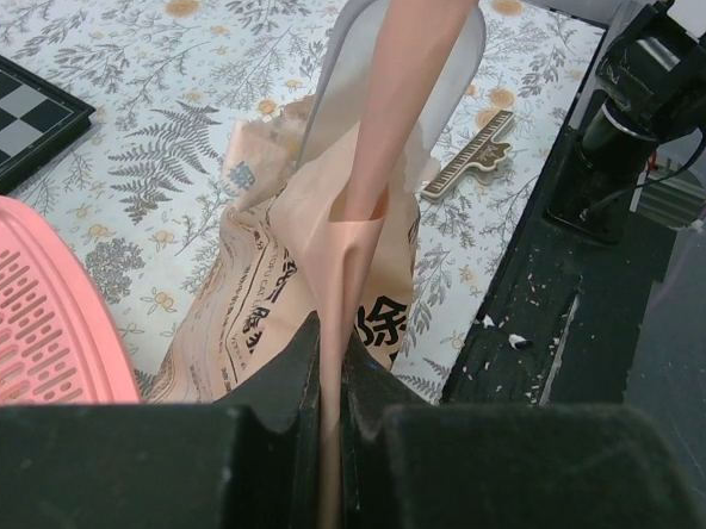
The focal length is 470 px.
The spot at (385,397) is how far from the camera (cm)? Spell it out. Eight centimetres.
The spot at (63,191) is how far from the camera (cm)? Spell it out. Forty-two centimetres.
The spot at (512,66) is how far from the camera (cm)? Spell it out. Fifty-five centimetres.
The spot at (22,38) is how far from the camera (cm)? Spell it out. Fifty-three centimetres.
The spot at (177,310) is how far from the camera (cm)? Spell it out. Thirty-seven centimetres.
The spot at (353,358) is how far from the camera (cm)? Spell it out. Eleven centimetres.
